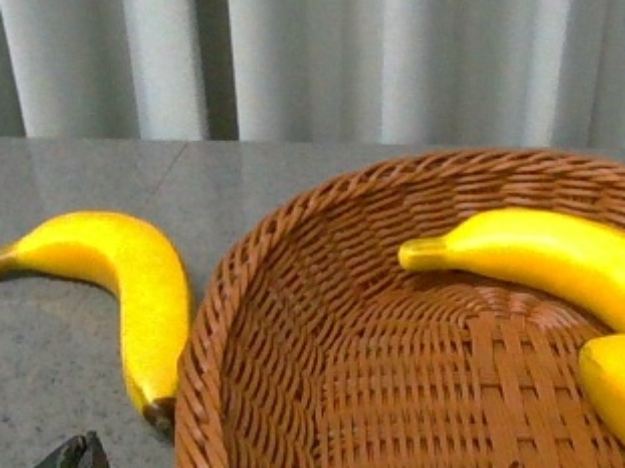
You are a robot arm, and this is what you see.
- Find the depth of the surface at (105, 65). Reply in plain English.
- Measured from the camera, the surface at (105, 65) is 0.677 meters away.
- what is distance of the surface at (288, 426) to the camera
Reply in plain English.
- From the look of it, the surface at (288, 426) is 0.303 meters from the camera.
- So how far away from us is the surface at (97, 81) in this picture? Reply in plain English.
- From the look of it, the surface at (97, 81) is 0.678 meters from the camera.
- Estimate how far from the lens the surface at (589, 25) is. Reply in plain English.
- In this image, the depth of the surface at (589, 25) is roughly 0.594 meters.
- What's the z-distance of the surface at (354, 75) from the camera? Reply in plain English.
- Measured from the camera, the surface at (354, 75) is 0.654 meters away.
- Estimate depth: the surface at (487, 392). Reply in plain English.
- The distance between the camera and the surface at (487, 392) comes out to 0.336 meters.
- I need the actual distance from the surface at (589, 25) to the surface at (97, 81), not the on-screen one. Reply in plain English.
- The distance from the surface at (589, 25) to the surface at (97, 81) is 0.395 meters.
- Estimate the distance between the camera and the surface at (115, 81). Reply in plain English.
- Seen from the camera, the surface at (115, 81) lies at a depth of 0.683 meters.
